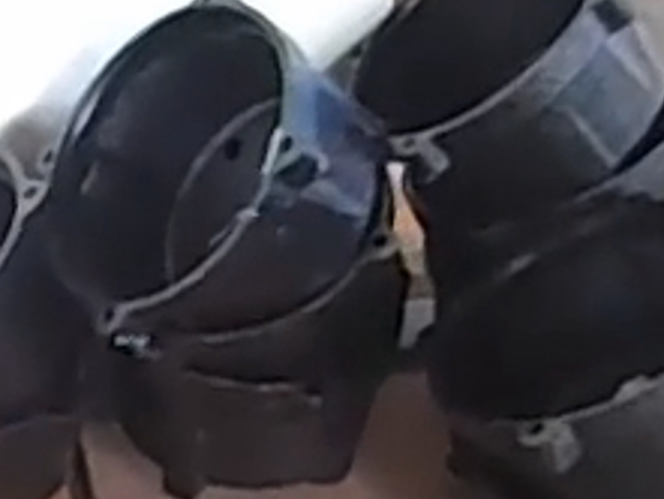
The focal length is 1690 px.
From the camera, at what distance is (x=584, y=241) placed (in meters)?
0.670

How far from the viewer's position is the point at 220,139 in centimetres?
72.4

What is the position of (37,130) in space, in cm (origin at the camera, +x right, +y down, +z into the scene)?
(-12.9, -5.2, 73.8)

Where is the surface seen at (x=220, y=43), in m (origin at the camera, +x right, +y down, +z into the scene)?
(-0.046, -0.084, 0.696)

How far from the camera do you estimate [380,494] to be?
29.00 inches

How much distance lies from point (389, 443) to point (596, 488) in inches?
6.82

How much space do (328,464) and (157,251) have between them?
11.6 centimetres

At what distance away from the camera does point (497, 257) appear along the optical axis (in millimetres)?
687

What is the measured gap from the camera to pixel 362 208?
0.642 meters

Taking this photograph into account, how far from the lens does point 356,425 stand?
0.735m

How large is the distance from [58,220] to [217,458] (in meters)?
0.117

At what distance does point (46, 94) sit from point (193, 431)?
16.5 centimetres

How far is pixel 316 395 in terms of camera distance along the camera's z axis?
67.0cm

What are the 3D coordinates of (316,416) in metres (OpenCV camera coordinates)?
(-0.006, 0.067, 0.678)

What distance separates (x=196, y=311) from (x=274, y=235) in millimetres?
39

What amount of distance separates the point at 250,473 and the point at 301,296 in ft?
0.311

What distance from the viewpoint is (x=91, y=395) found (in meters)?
0.710

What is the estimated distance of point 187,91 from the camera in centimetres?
70.2
